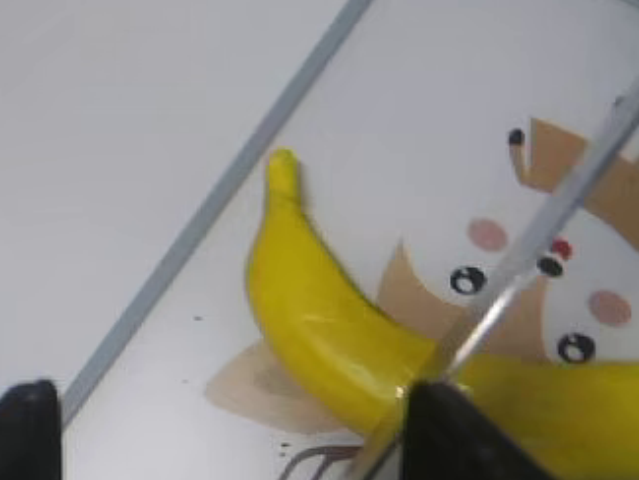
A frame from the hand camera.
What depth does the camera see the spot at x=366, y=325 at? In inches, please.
about 11.7 inches
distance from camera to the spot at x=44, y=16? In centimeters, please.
about 36.9 centimeters
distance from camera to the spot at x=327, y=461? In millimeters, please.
about 316 millimeters
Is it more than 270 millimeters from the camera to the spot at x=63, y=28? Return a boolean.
true
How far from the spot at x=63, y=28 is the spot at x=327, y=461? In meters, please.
about 0.192 meters
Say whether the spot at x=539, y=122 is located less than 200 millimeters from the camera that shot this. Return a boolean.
false
